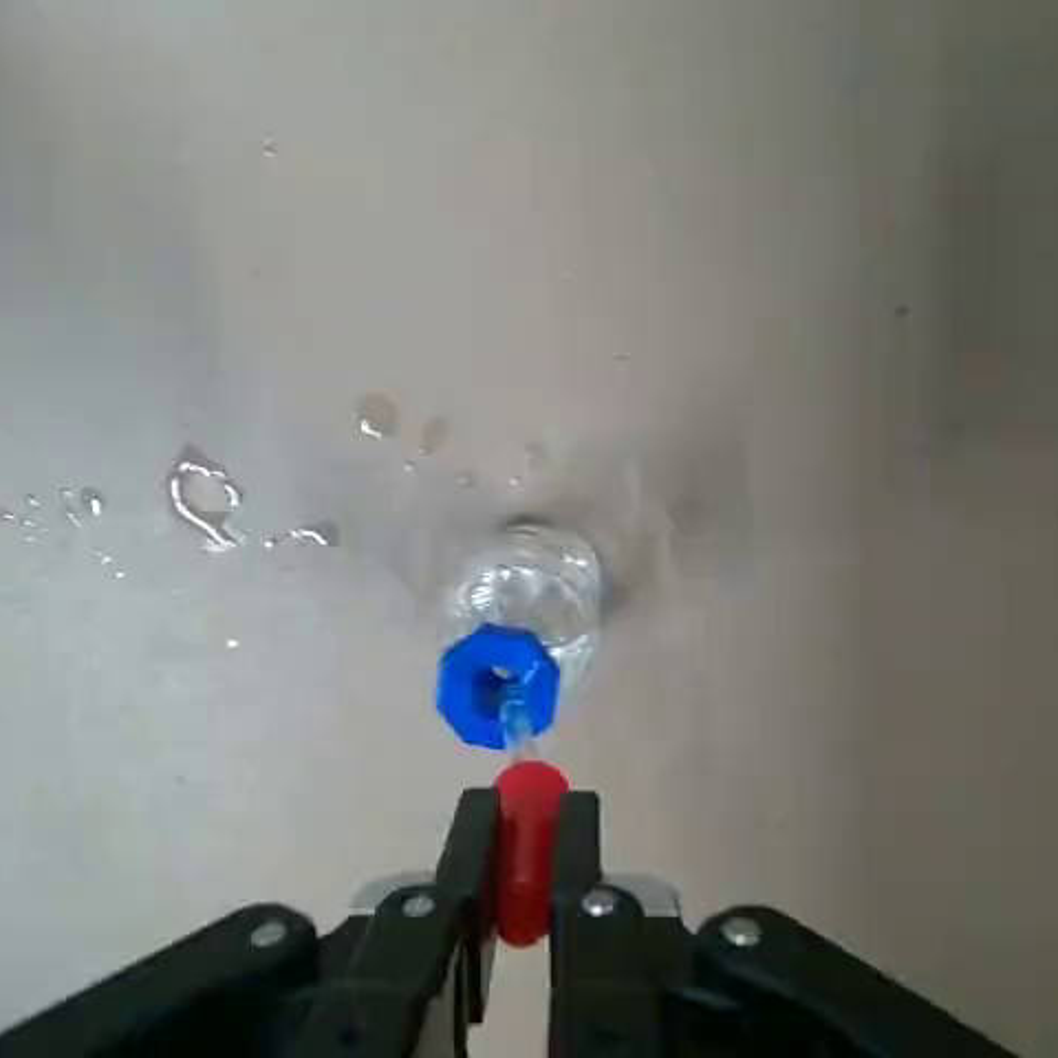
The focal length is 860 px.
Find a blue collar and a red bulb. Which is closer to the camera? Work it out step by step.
Blue collar: pixel (497, 679), depth ≈ 24.3 cm
Red bulb: pixel (519, 849), depth ≈ 13.9 cm
Depths: 13.9 < 24.3
Answer: red bulb
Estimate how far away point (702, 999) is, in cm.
9.9
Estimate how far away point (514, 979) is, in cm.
38.2
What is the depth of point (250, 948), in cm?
9.9
